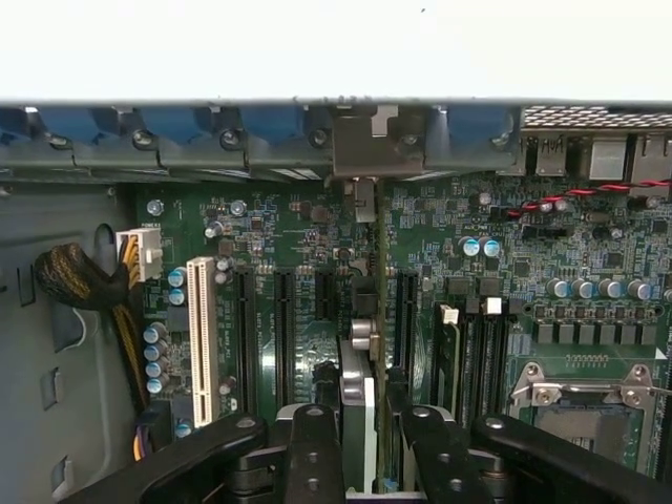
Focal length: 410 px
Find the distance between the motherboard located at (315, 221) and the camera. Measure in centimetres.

Maybe 20 centimetres.

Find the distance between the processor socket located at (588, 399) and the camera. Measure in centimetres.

Maybe 21 centimetres.

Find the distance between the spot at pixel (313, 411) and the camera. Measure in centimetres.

Maybe 11 centimetres.

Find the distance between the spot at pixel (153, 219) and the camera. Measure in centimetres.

Maybe 21 centimetres.

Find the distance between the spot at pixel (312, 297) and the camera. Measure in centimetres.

Maybe 21 centimetres.

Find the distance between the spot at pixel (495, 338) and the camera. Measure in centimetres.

Maybe 21 centimetres.

